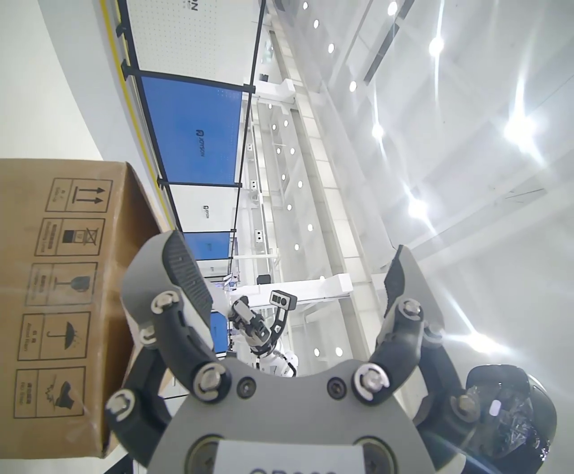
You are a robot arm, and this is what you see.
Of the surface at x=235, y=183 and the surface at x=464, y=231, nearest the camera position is the surface at x=235, y=183.
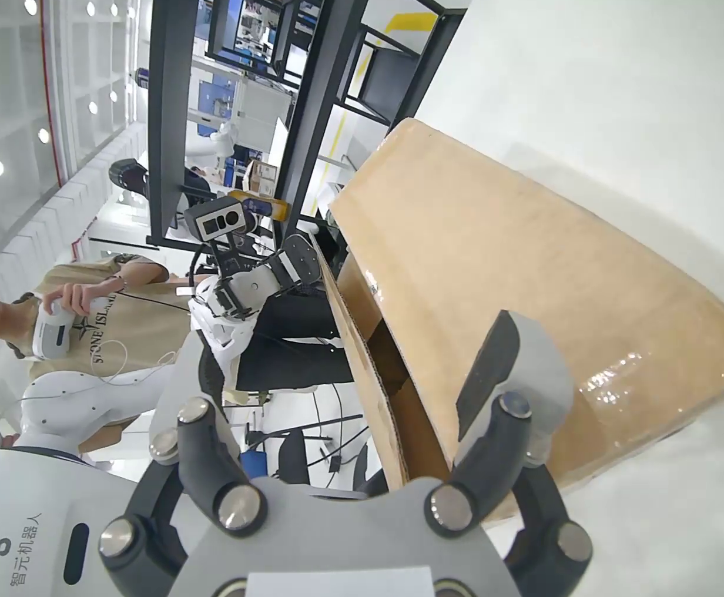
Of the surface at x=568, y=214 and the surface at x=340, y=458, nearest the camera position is the surface at x=568, y=214.
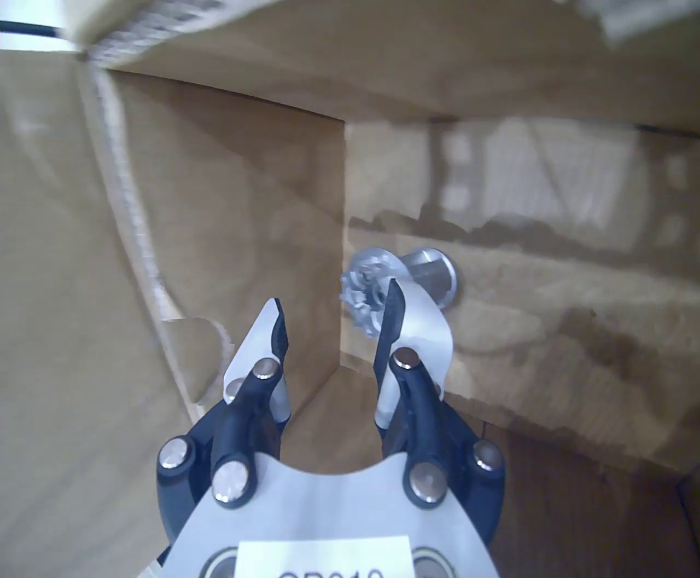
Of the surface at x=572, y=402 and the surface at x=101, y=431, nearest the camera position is the surface at x=101, y=431.
